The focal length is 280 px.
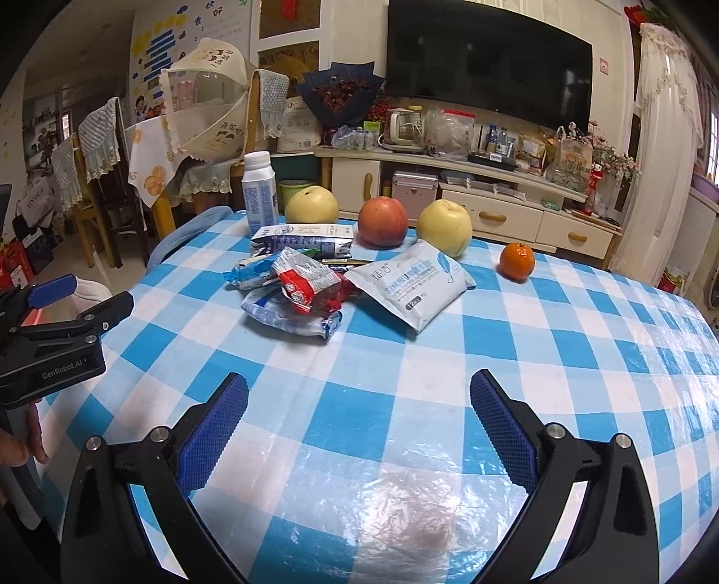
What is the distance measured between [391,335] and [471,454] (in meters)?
0.13

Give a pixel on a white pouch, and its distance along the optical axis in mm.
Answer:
[416,283], 273 mm

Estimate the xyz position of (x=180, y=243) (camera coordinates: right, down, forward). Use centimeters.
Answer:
(-32.0, -9.5, 40.6)

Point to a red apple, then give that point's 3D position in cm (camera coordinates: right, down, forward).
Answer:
(383,221), at (2.9, -10.1, 36.0)

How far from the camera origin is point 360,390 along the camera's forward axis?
0.676 ft

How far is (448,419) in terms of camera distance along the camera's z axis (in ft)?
0.60

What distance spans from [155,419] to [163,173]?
1308mm

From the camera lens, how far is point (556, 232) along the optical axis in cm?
117.3

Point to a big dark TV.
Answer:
(488, 63)

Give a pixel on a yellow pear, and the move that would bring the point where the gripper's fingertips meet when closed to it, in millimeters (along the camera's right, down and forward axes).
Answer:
[311,205], offset (-71, -165, 237)

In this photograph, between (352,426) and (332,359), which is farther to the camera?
(332,359)

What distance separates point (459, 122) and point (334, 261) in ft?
3.73

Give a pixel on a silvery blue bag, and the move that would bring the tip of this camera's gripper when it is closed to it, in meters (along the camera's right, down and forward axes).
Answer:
(288,317), offset (-0.064, -0.019, 0.101)

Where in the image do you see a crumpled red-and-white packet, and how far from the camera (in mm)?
(308, 281), 230 mm

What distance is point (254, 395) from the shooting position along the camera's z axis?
0.641ft

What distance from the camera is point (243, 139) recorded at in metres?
1.14

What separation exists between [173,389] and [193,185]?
4.741ft

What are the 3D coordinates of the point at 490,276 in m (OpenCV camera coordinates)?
(0.172, -0.027, 0.339)

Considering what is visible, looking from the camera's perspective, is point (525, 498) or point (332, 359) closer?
point (525, 498)

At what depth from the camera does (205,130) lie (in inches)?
36.10

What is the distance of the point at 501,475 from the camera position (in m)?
0.14

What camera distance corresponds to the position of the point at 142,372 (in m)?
0.20

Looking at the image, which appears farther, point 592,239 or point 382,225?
point 592,239
